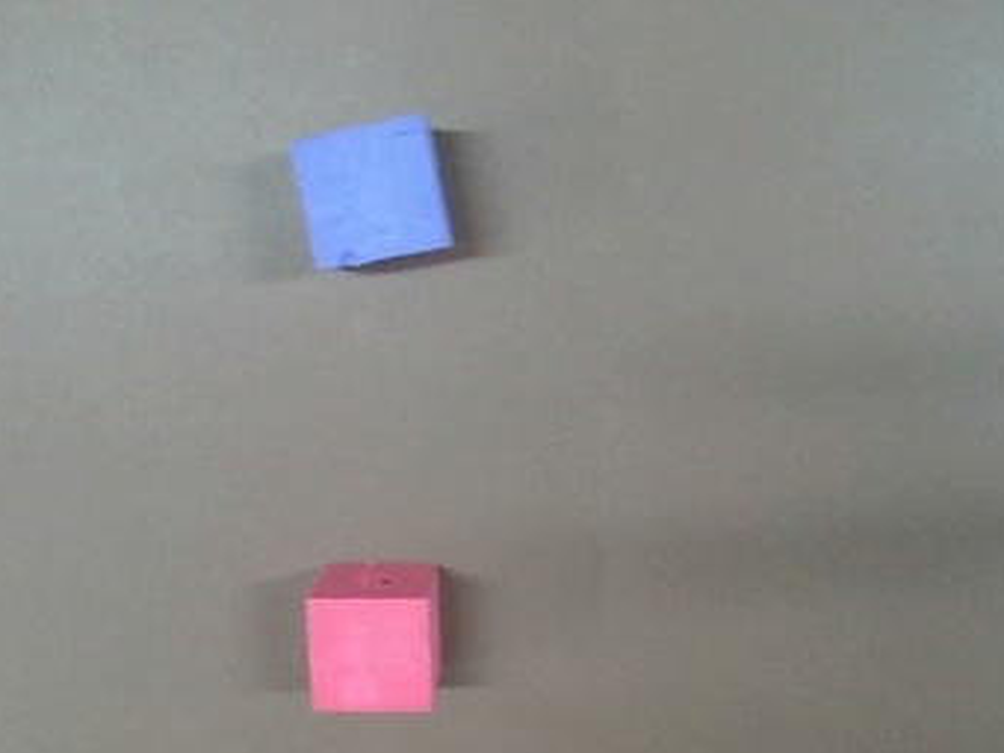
Prompt: If pixels are streamed from the bottom row upward, does the red-pink cube at (x=373, y=612) arrive after the purple-blue cube at (x=373, y=175)?
(a) yes
(b) no
Response: b

Prompt: Pulling a blind down over this picture from the top, which disappears first: the purple-blue cube at (x=373, y=175) or the red-pink cube at (x=373, y=612)?
(a) the red-pink cube
(b) the purple-blue cube
Response: b

